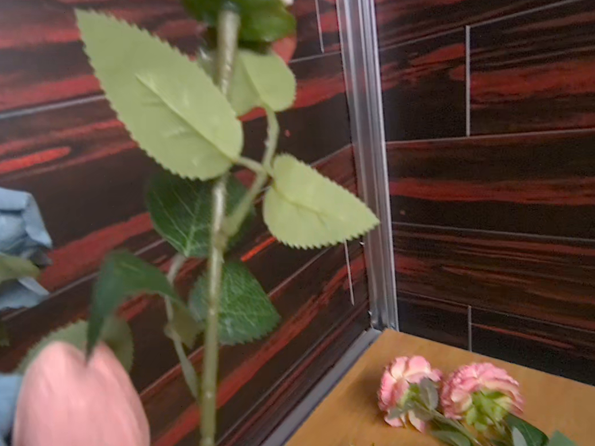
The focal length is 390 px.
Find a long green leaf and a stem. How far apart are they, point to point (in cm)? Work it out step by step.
Long green leaf: at (169, 104), depth ~ 10.4 cm
Stem: at (226, 18), depth ~ 12.6 cm
Offset in the image plane ~ 3.7 cm
Depth offset = 12.6 - 10.4 = 2.2 cm
Total distance = sqrt(offset in the image plane**2 + depth offset**2) = sqrt(3.7**2 + 2.2**2) = 4.3 cm
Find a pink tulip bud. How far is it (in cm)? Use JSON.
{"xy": [81, 422], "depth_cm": 9.1}
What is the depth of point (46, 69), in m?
0.254
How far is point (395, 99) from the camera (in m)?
0.504
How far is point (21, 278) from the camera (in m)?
0.136
